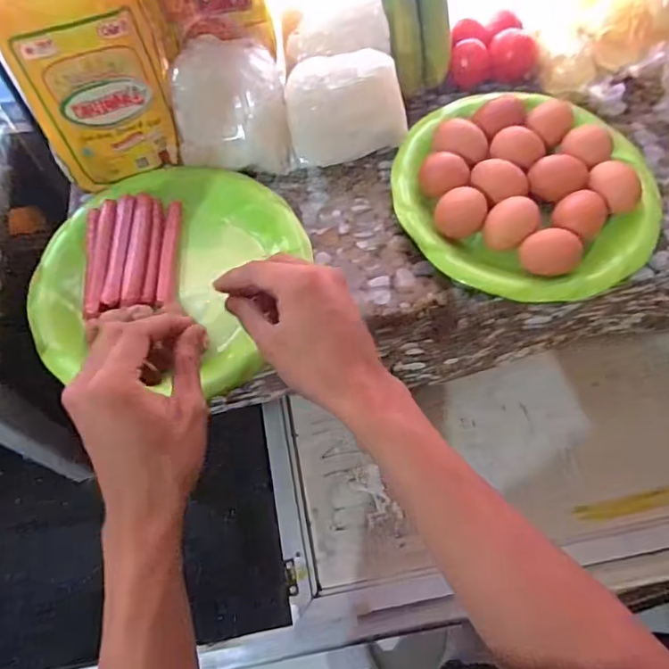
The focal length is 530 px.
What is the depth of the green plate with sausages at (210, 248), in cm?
48.9
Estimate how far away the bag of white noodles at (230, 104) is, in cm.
50.4
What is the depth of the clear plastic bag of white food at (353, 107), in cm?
50.9
